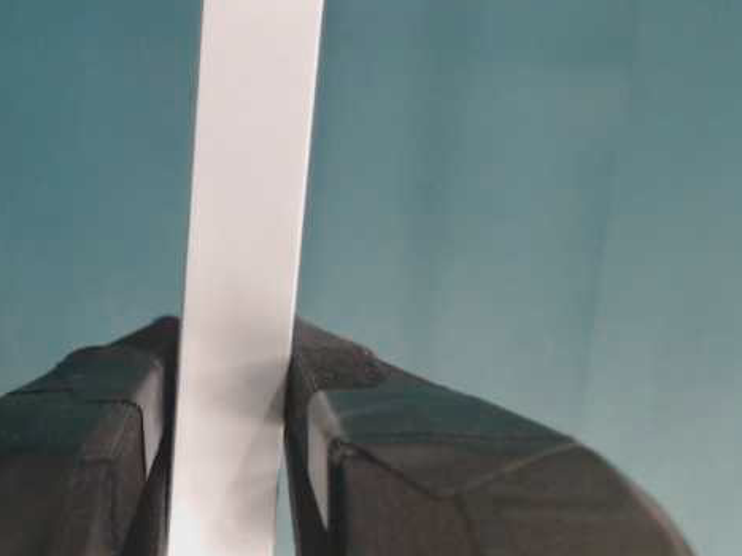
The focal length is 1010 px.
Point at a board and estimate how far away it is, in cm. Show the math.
Pixel: (259, 148)
Edge pixels: (186, 266), (297, 273)
Span in pixels = sqrt((297 - 186)**2 + (273 - 266)**2) = 111 px
Physical span ~ 1.5 cm
Depth = focal length * physical span / span in pixels = 1010 * 1.5 / 111 = 13.6 cm
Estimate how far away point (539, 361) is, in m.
0.496
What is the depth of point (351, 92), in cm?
47.1
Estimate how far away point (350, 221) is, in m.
0.482
